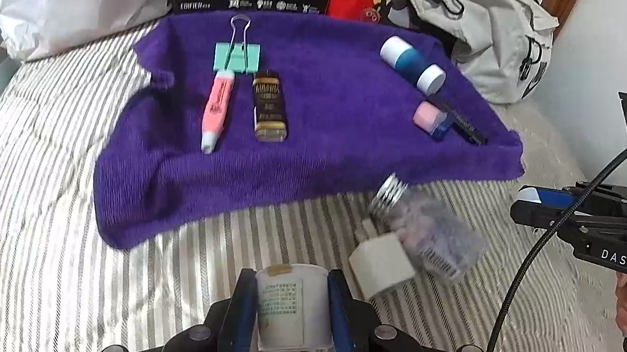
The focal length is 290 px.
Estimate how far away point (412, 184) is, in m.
0.211
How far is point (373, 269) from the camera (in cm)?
14.8
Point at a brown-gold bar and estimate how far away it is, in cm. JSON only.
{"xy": [269, 105], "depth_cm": 21.2}
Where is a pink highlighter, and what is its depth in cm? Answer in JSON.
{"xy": [215, 107], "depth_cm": 19.9}
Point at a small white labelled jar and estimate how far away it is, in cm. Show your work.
Pixel: (290, 308)
Edges: (257, 310), (329, 305)
Size in pixels = sqrt((329 - 257)^2 + (310 - 305)^2) = 72 px
Actual size: about 2.6 cm
Depth = focal length * actual size / size in pixels = 290 * 2.6 / 72 = 10.5 cm
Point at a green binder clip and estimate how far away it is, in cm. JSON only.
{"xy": [236, 57], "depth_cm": 23.7}
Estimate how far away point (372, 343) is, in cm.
7.4
